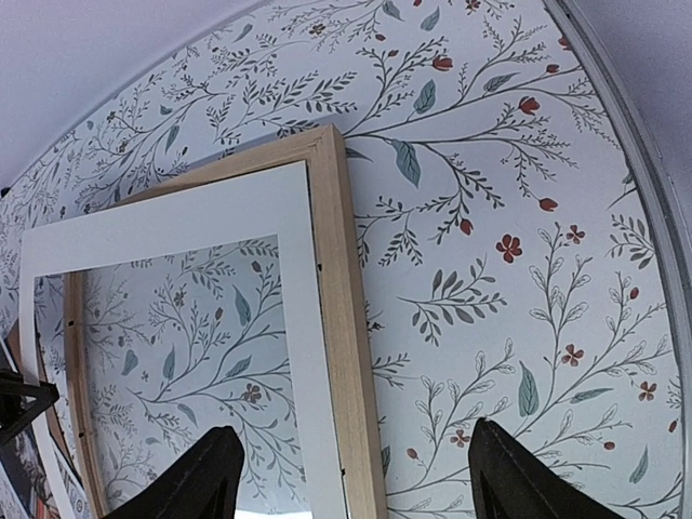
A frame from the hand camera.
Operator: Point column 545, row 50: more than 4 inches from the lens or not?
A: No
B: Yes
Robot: B
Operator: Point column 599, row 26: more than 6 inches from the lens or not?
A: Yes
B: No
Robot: A
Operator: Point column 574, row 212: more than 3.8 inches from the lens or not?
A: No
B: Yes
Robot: B
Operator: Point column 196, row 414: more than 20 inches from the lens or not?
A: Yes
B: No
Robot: B
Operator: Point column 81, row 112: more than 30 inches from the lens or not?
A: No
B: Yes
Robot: A
